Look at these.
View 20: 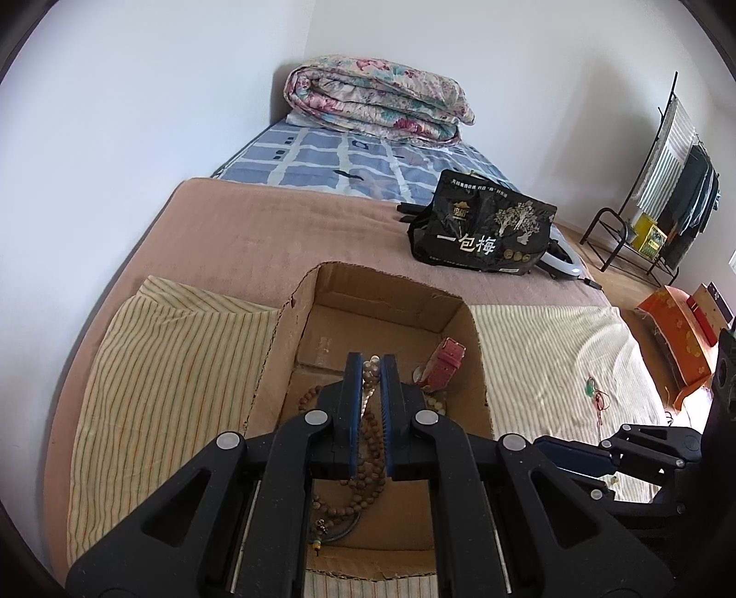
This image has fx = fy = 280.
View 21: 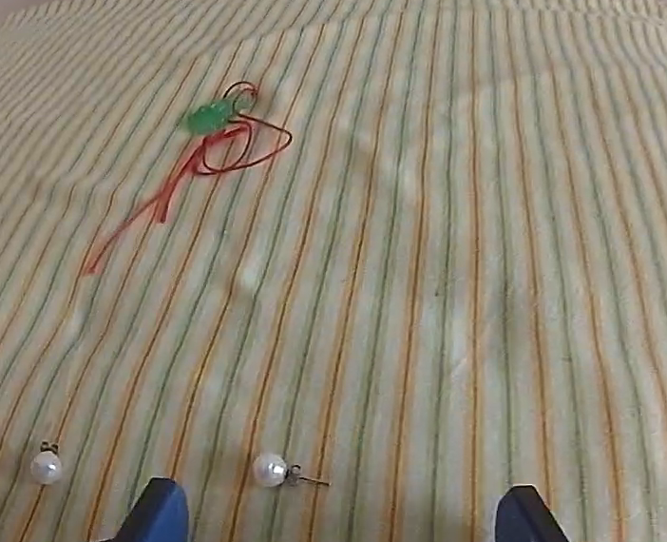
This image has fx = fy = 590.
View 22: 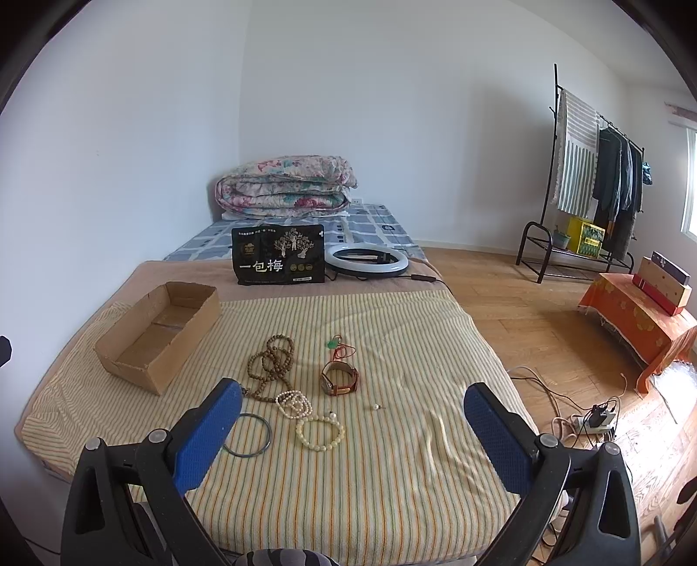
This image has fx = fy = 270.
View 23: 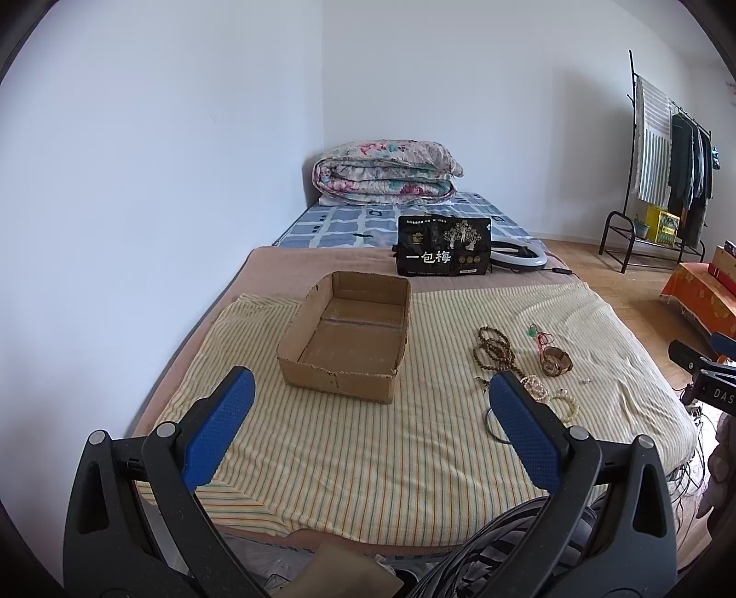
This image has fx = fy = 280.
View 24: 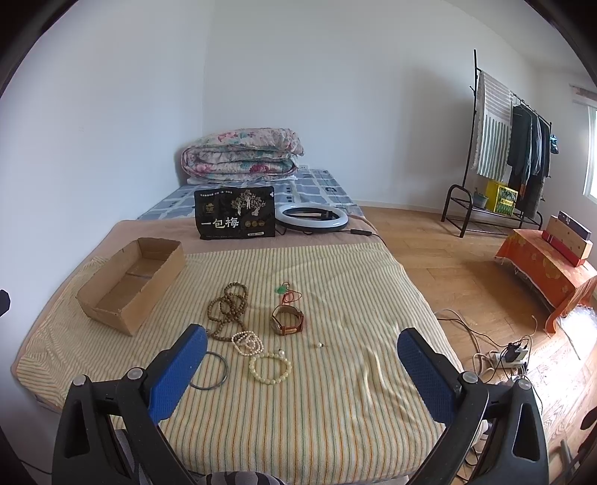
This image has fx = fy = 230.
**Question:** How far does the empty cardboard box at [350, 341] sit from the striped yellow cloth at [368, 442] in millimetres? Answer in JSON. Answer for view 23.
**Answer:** {"value_mm": 193}

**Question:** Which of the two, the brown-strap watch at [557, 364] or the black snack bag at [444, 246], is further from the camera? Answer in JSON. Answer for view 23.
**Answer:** {"value": "black snack bag"}

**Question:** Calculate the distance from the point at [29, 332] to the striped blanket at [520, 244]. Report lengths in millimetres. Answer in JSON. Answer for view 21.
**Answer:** {"value_mm": 160}

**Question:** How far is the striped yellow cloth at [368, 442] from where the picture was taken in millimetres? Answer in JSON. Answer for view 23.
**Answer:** {"value_mm": 321}

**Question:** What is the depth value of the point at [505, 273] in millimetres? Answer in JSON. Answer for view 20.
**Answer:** {"value_mm": 475}

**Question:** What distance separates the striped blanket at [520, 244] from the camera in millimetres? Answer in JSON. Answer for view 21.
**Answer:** {"value_mm": 183}

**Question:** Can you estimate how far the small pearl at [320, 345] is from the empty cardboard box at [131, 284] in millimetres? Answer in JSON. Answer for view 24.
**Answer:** {"value_mm": 453}

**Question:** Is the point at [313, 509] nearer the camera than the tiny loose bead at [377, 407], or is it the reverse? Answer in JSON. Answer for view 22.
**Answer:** {"value": "point at [313, 509]"}

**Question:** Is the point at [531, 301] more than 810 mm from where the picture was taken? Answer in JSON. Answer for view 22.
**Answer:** {"value": true}

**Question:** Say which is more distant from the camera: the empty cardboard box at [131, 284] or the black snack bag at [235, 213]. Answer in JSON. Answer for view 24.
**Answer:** {"value": "black snack bag"}

